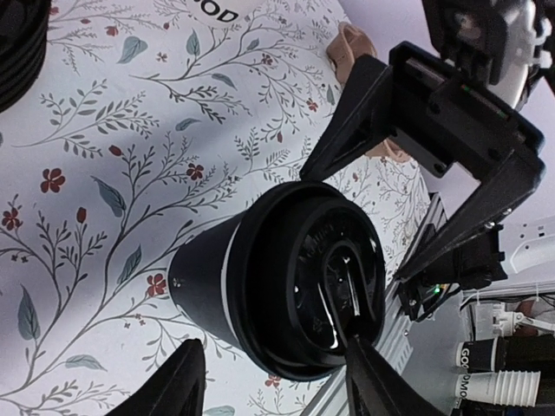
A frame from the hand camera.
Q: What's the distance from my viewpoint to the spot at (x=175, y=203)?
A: Maybe 20.1 cm.
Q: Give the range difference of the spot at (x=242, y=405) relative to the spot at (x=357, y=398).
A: 11.8 cm more distance.
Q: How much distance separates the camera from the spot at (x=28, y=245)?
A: It's roughly 13.0 cm from the lens.
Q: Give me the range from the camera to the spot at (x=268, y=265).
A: Looks like 10.0 cm.
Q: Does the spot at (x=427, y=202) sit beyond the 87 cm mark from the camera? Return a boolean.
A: False
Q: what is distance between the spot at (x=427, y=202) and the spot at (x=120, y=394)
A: I'd say 57.6 cm.
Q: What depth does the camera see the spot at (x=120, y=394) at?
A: That's 14.5 cm.
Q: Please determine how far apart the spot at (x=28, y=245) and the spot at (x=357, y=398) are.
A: approx 18.3 cm
